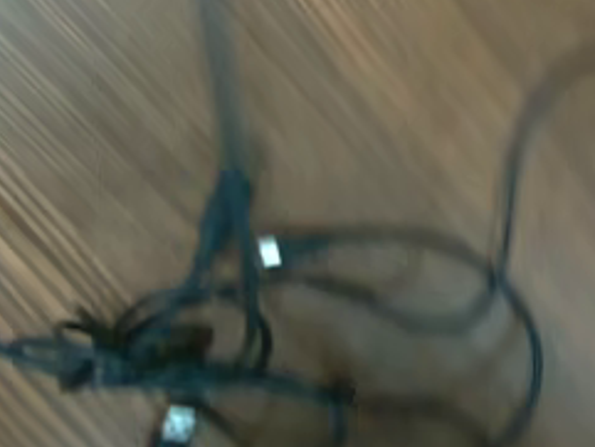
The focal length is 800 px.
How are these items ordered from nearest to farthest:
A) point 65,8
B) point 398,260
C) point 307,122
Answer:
point 65,8
point 307,122
point 398,260

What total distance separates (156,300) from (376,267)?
8.9 cm

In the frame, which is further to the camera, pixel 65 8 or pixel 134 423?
pixel 134 423

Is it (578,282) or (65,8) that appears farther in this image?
(578,282)

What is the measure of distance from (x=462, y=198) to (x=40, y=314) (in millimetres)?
174

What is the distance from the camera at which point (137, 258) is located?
0.313m

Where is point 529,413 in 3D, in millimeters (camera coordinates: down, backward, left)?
(81, -361, -100)

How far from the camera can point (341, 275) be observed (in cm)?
32.8

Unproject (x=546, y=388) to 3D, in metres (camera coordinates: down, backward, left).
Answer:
(0.070, -0.359, -0.106)

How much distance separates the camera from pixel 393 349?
1.121 ft

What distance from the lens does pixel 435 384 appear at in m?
0.349

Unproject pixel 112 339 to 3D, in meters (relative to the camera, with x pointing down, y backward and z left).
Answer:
(0.046, -0.321, 0.074)

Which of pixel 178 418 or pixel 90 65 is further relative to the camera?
pixel 178 418

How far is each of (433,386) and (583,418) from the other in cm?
7.1

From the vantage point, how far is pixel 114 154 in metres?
0.299

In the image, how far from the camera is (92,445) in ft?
1.097

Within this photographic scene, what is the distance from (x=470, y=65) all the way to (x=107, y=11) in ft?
0.459

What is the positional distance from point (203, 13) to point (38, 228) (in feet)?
0.339

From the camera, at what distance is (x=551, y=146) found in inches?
12.82

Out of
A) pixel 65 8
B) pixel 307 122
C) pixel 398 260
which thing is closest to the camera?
pixel 65 8

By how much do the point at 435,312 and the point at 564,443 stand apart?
0.089 metres

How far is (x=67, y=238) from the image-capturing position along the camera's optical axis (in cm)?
30.6

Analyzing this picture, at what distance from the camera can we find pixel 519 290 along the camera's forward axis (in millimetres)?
343
